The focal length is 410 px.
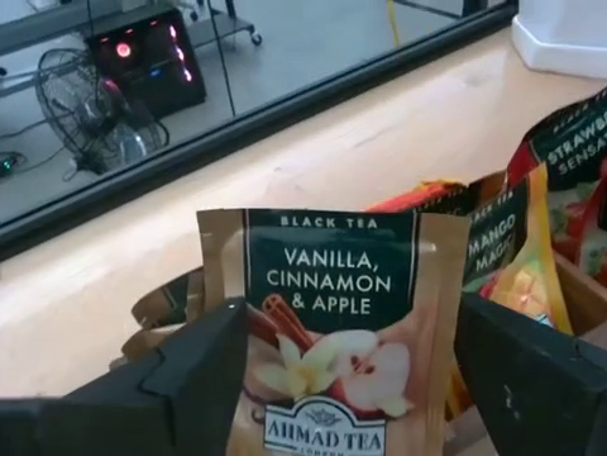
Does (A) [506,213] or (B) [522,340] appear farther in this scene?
(A) [506,213]

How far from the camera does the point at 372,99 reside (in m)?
0.37

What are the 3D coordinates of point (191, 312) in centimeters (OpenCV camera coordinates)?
(-3.3, 2.5, 12.0)

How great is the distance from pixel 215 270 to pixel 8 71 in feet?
8.82

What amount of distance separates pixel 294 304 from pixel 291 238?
0.02 m

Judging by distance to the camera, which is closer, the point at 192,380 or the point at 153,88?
the point at 192,380

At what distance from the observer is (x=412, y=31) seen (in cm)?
264.0

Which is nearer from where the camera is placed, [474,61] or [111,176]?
[111,176]

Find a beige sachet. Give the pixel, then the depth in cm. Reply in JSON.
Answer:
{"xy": [333, 332], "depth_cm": 9.7}

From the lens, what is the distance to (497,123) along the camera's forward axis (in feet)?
1.04

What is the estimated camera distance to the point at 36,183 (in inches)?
72.72

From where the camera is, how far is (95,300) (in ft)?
0.80

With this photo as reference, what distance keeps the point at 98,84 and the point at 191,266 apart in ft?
5.81

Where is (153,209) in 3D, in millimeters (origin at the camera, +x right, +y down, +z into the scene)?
(-109, -13, 300)

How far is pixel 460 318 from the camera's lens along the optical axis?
0.10 m

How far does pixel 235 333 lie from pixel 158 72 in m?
2.31

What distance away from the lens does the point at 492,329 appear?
0.08 m

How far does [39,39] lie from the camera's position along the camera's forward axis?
6.404ft
